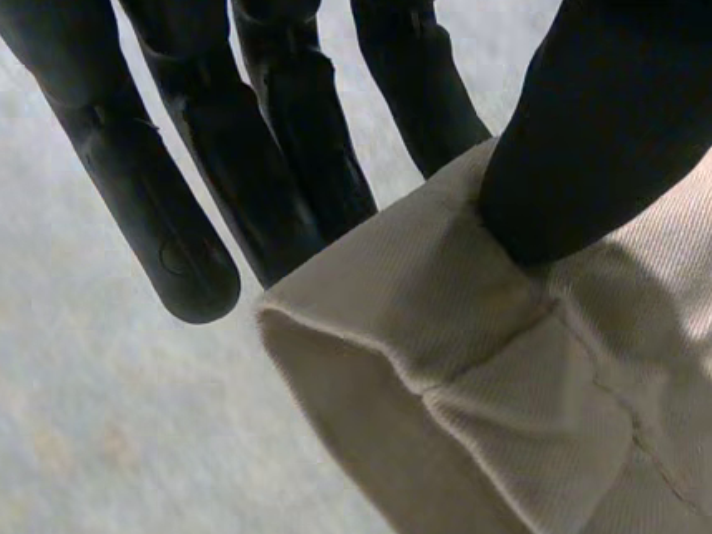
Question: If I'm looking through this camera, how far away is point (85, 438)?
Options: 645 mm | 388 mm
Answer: 645 mm

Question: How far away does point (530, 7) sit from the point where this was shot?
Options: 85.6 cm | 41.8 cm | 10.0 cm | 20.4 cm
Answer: 85.6 cm

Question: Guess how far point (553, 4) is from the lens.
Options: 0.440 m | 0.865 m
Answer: 0.865 m

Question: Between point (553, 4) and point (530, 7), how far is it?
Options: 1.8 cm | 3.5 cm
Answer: 3.5 cm

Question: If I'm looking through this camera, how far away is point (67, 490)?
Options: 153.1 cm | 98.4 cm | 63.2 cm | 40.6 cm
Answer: 63.2 cm

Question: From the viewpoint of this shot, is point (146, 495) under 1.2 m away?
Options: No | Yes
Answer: Yes

